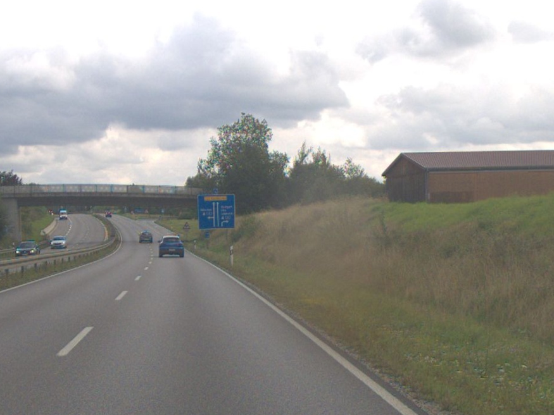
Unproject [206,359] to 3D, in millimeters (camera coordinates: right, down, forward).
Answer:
(-887, 1823, 12772)

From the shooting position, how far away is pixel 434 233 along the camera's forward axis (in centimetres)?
3233

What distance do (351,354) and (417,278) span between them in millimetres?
14641

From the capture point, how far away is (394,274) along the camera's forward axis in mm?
30232

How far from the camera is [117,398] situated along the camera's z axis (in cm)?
969

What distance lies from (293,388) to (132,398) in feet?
5.84

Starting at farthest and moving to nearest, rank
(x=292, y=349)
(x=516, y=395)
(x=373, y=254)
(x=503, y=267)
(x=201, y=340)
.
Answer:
(x=373, y=254) → (x=503, y=267) → (x=201, y=340) → (x=292, y=349) → (x=516, y=395)

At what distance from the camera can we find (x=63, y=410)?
905 centimetres

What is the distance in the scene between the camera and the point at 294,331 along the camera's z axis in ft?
54.9

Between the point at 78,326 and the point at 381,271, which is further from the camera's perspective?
the point at 381,271

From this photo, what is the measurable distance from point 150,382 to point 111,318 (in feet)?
28.0

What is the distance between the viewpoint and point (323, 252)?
5013 cm

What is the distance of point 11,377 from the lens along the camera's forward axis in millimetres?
11054

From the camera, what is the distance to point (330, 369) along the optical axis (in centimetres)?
1198

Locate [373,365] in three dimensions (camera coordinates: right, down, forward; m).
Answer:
(1.19, 1.88, 12.73)

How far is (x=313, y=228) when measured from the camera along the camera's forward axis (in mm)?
62105

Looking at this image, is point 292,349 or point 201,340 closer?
point 292,349

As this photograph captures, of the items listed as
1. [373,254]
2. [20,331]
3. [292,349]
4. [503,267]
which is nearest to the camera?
[292,349]

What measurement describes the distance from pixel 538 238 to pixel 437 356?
10227 millimetres

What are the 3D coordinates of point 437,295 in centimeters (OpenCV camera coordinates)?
(377, 198, 2421)

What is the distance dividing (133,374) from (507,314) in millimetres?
9799

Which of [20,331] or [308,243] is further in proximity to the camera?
[308,243]

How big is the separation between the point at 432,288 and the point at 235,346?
36.4 ft
